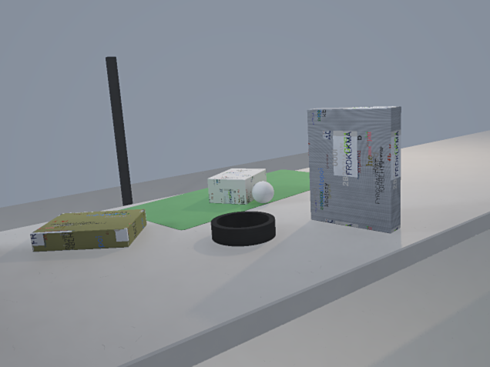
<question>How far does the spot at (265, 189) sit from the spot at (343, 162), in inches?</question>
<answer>7.6 inches</answer>
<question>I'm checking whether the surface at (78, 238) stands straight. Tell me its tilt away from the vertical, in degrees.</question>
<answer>0°</answer>
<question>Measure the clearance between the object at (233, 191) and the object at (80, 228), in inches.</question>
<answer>6.0 inches</answer>
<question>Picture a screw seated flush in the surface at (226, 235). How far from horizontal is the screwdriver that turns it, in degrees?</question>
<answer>0°</answer>
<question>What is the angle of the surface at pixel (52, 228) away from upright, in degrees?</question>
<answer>89°</answer>
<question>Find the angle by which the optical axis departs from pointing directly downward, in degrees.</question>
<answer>78°</answer>
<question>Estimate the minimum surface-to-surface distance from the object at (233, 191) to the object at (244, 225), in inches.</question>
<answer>5.1 inches</answer>
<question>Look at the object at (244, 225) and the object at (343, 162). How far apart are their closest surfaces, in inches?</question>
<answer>2.9 inches</answer>
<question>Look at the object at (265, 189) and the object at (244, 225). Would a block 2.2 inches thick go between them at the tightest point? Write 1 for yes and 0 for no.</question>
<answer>1</answer>
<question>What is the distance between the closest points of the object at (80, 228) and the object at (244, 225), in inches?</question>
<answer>4.5 inches</answer>
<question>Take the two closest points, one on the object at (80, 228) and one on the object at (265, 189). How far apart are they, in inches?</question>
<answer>7.7 inches</answer>
